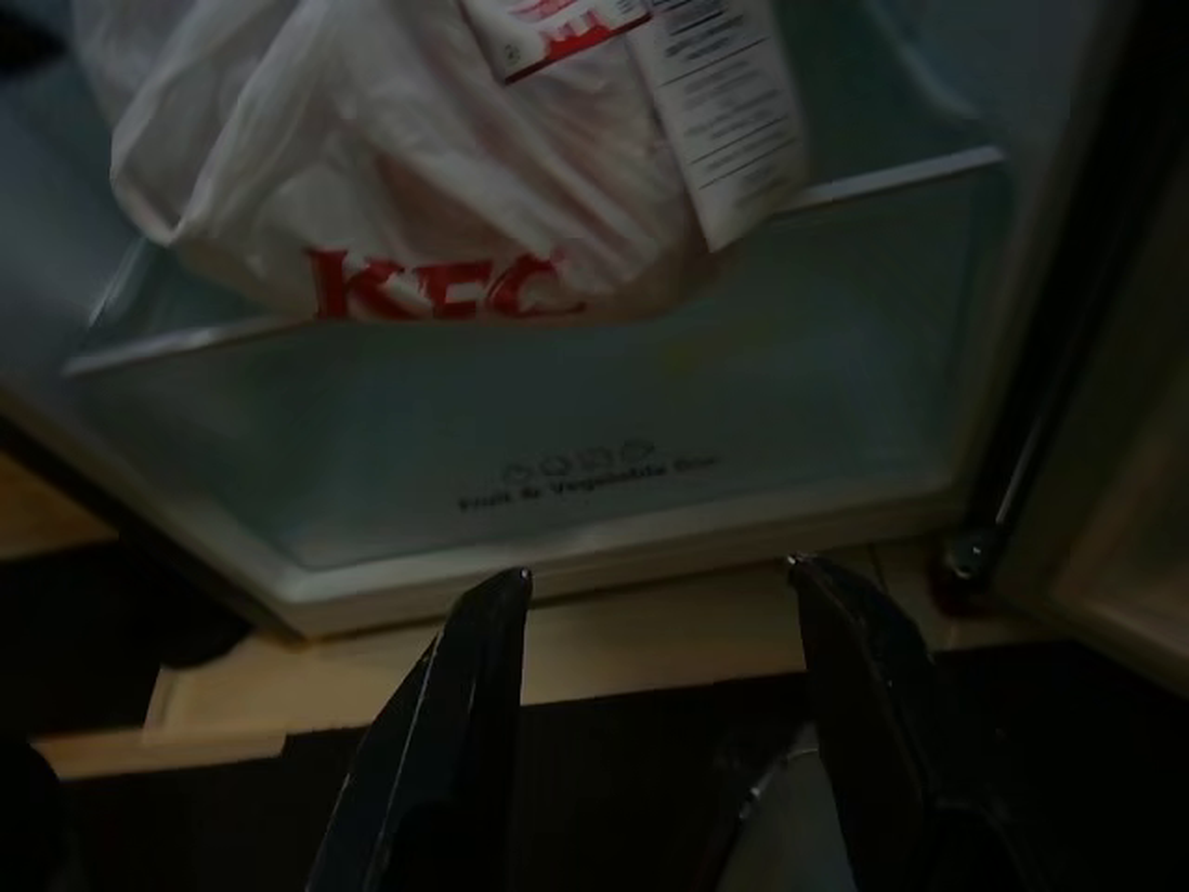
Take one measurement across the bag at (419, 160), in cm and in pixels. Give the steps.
Actual span: about 17.5 cm
Opposite edges: (112, 160), (673, 160)
Span in the image = 673 - 112 = 561 px
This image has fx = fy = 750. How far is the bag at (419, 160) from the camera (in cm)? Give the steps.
Depth = focal length * actual span / span in the image = 750 * 17.5 / 561 = 23.4 cm
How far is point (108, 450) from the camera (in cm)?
40.5
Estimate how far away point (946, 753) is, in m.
0.067
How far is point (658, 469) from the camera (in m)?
0.474
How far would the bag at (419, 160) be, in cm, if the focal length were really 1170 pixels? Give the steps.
Depth = focal length * actual span / span in the image = 1170 * 17.5 / 561 = 36.5 cm
